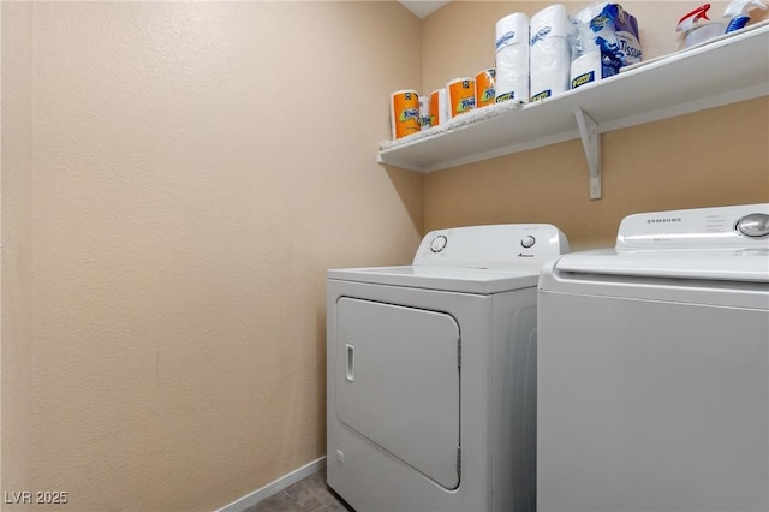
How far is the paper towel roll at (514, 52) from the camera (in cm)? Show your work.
Opposite edges: (512, 13), (512, 99)
Physical span ≈ 32.3 cm
Span in the image = 99 - 13 = 86 px
Focal length ≈ 340 px
Distance = focal length · physical span / span in the image = 340 · 32.3 / 86 = 127.7 cm
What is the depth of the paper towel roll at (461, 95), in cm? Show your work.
Opposite edges: (460, 77), (460, 114)
Physical span ≈ 17.0 cm
Span in the image = 114 - 77 = 37 px
Distance = focal length · physical span / span in the image = 340 · 17.0 / 37 = 156.2 cm
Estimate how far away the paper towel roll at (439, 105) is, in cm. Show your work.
Opposite edges: (438, 88), (439, 125)
Physical span ≈ 18.4 cm
Span in the image = √((439 - 438)² + (125 - 88)²) = 37 px
Distance = focal length · physical span / span in the image = 340 · 18.4 / 37 = 169.1 cm
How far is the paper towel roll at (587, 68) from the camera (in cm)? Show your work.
Opposite edges: (599, 52), (571, 88)
Physical span ≈ 14.9 cm
Span in the image = √((599 - 571)² + (88 - 52)²) = 46 px
Distance = focal length · physical span / span in the image = 340 · 14.9 / 46 = 110.1 cm
